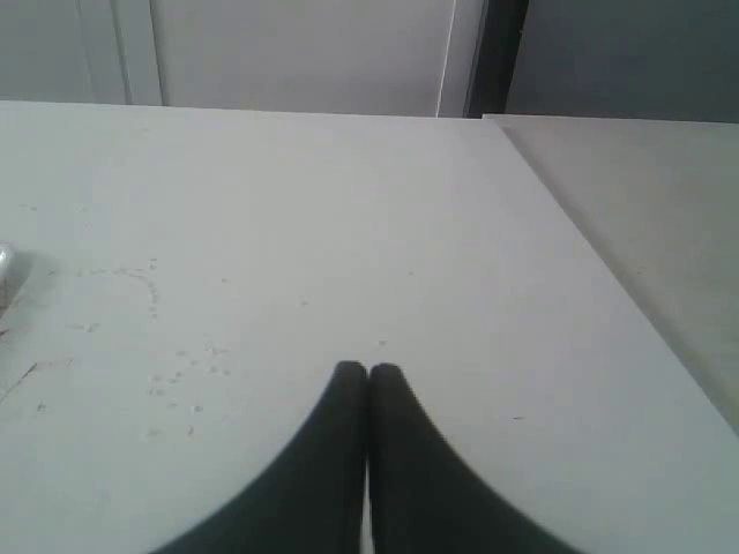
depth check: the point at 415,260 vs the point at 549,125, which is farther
The point at 549,125
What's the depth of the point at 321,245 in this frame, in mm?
Approx. 484 mm
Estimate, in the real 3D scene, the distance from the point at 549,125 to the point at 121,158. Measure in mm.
Approx. 542 mm
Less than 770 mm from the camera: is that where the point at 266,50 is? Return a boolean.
False
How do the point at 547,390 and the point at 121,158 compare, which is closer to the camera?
The point at 547,390
